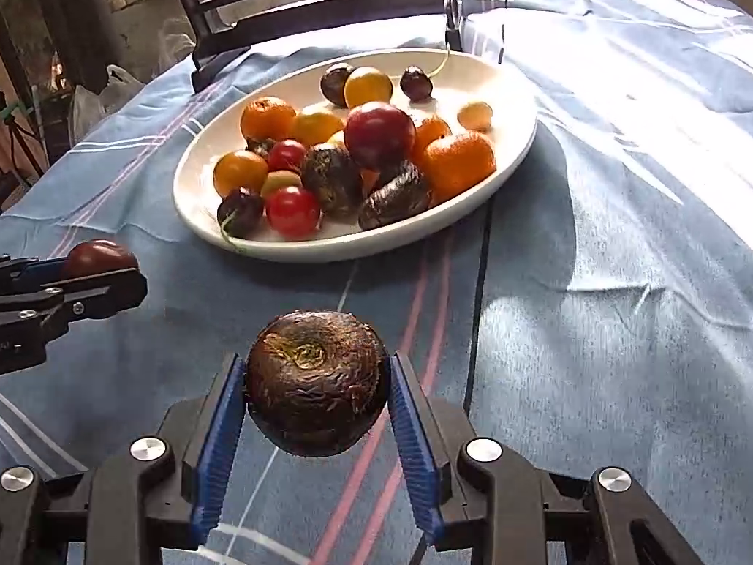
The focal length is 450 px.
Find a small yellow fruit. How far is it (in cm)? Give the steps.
Location: (365, 84)
Endpoints: (343, 90), (391, 81)
Size in the image = sqrt((391 - 343)^2 + (90 - 81)^2) = 49 px
Real size ≈ 3.8 cm
Depth = focal length * real size / size in the image = 450 * 3.8 / 49 = 34.9 cm
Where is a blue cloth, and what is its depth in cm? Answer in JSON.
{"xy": [682, 302], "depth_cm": 14.6}
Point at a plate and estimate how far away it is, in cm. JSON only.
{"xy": [467, 77], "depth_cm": 32.7}
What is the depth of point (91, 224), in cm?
37.3
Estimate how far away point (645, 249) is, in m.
0.172
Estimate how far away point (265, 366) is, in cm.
11.7
